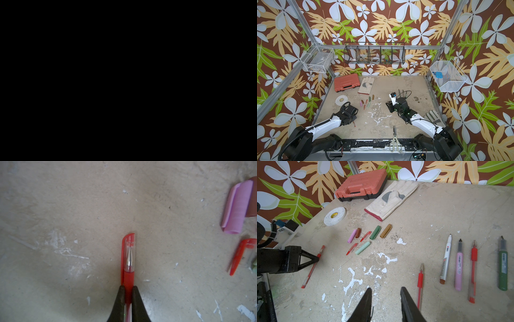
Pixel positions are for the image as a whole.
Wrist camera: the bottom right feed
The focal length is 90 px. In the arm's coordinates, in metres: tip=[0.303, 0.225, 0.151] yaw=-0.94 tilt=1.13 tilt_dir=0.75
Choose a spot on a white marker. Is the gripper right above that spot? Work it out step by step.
White marker: pixel (446, 258)
Where the gripper would land: (401, 304)
Offset right in the image ≈ 0.117 m
Offset up in the image ≈ 0.084 m
Image right, in the arm's axes = (cos(yaw), sin(yaw)) = (cos(-0.94), sin(-0.94)) = (0.590, -0.808)
Image up, in the arm's axes = (-sin(yaw), cos(yaw)) = (0.808, 0.590)
Move = offset right × image right + offset up × image up = 0.117 × (0.590, -0.808) + 0.084 × (0.808, 0.590) = (0.137, -0.045) m
Target = tip + move = (0.303, 0.225) + (0.137, -0.045) = (0.440, 0.180) m
Length of the move = √(0.137² + (-0.045)²) = 0.144 m
Lined up (within 0.02 m)? 0.144 ≥ 0.02, so no
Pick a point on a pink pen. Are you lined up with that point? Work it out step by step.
Pink pen: pixel (458, 267)
Where the gripper would land: (401, 304)
Offset right in the image ≈ 0.135 m
Offset up in the image ≈ 0.063 m
Image right, in the arm's axes = (cos(yaw), sin(yaw)) = (cos(-0.94), sin(-0.94)) = (0.590, -0.808)
Image up, in the arm's axes = (-sin(yaw), cos(yaw)) = (0.808, 0.590)
Move = offset right × image right + offset up × image up = 0.135 × (0.590, -0.808) + 0.063 × (0.808, 0.590) = (0.131, -0.072) m
Target = tip + move = (0.303, 0.225) + (0.131, -0.072) = (0.434, 0.153) m
Length of the move = √(0.131² + (-0.072)²) = 0.149 m
Lined up (within 0.02 m)? 0.149 ≥ 0.02, so no
